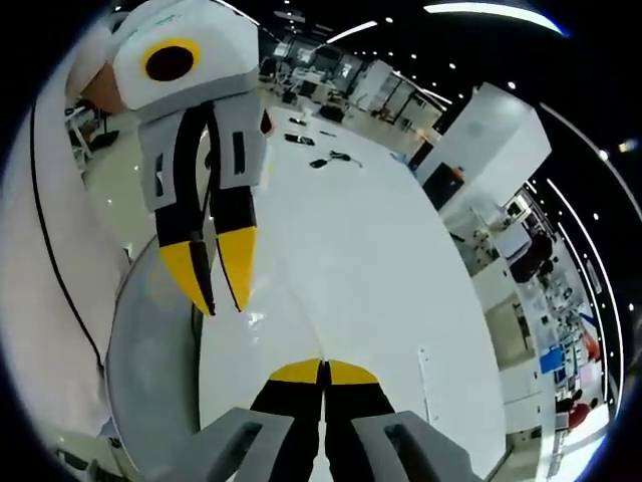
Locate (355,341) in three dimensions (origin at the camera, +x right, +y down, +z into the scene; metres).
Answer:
(0.084, 0.204, 0.496)

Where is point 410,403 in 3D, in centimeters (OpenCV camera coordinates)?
(24.3, 39.1, 44.5)

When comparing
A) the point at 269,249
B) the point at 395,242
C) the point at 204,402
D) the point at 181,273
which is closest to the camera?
the point at 181,273

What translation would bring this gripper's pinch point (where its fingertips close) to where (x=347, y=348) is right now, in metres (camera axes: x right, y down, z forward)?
(0.051, 0.159, 0.350)

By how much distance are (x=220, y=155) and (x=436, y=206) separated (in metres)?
3.039

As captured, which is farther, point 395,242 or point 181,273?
point 395,242

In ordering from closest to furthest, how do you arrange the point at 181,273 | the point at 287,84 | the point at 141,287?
the point at 181,273, the point at 141,287, the point at 287,84

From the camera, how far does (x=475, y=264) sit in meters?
2.231

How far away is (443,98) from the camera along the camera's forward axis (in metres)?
4.191

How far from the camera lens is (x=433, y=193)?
251.3cm

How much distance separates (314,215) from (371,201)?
354 millimetres

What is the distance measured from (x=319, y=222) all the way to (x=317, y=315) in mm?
318

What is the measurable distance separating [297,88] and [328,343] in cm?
584.2

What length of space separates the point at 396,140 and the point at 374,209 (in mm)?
5839

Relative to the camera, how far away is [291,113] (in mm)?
1273

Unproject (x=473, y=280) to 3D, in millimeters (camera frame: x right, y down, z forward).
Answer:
(1860, 255, 2102)

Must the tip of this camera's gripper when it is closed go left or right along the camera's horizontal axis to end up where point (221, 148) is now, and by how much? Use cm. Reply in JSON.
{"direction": "left", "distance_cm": 6.5}

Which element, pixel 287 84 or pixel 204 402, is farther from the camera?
pixel 287 84

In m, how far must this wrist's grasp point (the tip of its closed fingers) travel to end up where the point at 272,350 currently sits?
0.329

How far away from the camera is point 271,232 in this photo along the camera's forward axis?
1.907 ft

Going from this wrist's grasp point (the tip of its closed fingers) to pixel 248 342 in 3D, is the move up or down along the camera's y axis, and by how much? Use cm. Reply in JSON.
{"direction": "down", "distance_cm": 11.5}

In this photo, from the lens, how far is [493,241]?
1904 mm

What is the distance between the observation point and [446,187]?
2.317m

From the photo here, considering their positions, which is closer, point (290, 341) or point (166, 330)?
point (166, 330)

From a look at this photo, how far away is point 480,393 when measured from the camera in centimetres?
55.1

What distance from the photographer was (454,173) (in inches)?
86.68

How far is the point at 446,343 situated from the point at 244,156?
0.802m
